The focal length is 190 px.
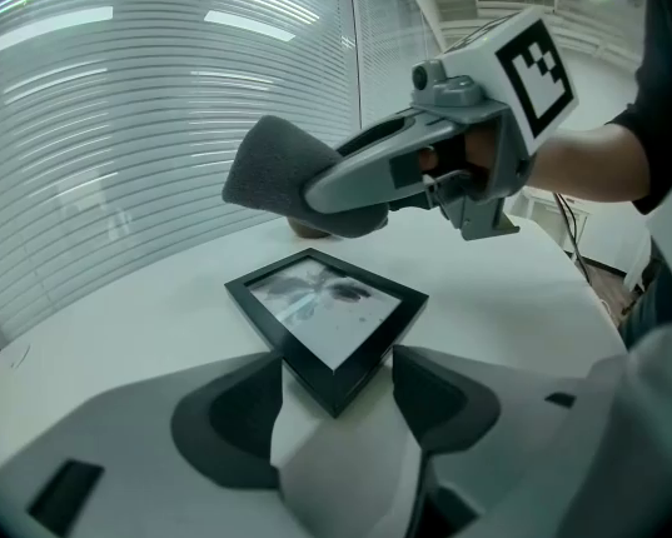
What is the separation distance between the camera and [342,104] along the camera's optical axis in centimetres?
48.4

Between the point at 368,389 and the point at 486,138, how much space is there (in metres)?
0.18

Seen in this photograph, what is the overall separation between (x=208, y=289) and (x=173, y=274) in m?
0.09

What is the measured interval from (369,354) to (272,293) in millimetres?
101

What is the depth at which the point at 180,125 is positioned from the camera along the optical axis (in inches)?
8.74

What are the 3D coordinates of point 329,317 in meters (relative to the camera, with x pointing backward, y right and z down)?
(-0.143, -0.005, 0.037)

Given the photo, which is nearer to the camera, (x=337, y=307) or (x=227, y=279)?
(x=337, y=307)

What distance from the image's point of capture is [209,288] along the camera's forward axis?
194 millimetres

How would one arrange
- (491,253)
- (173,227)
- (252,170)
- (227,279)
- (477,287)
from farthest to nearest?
(173,227) > (491,253) > (227,279) > (477,287) > (252,170)

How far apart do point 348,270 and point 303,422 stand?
13.7 cm

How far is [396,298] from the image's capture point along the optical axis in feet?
0.51

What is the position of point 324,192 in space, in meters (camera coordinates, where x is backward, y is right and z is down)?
(-0.122, -0.008, -0.053)

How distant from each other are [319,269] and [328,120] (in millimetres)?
524

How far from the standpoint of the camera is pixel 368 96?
546 millimetres

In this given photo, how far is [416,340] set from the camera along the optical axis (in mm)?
131

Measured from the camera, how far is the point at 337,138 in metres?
0.53

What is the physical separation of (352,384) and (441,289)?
135mm

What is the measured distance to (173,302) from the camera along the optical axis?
17.1 cm

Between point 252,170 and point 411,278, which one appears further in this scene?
point 411,278

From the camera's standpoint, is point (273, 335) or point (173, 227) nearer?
point (273, 335)

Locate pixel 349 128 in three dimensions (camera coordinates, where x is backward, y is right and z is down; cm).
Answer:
(-54.8, 5.0, -48.4)

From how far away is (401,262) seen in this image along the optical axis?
0.755 ft

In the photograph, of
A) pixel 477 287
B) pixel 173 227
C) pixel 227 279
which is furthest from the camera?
pixel 173 227
